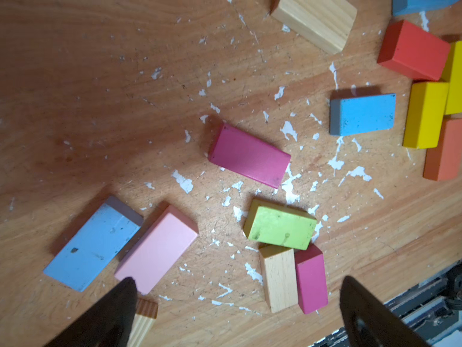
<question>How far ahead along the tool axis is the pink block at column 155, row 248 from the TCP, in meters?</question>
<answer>0.046 meters from the fingertips.</answer>
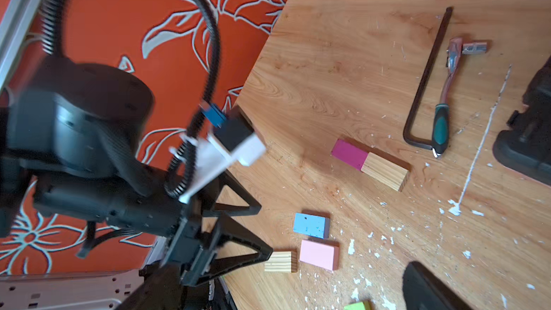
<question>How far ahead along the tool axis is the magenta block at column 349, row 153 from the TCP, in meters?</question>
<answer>0.265 meters from the fingertips.</answer>
